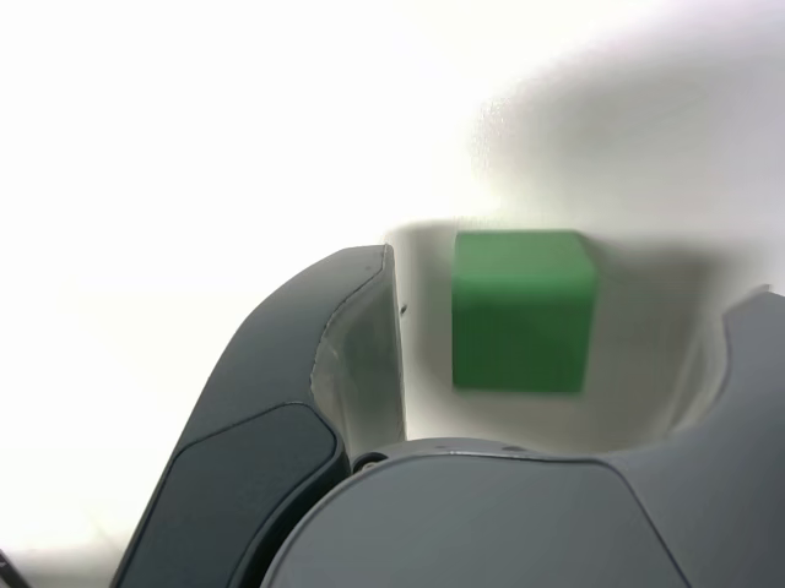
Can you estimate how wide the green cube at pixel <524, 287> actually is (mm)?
Approx. 39mm.
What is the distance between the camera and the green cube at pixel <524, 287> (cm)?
Approx. 13.2cm.
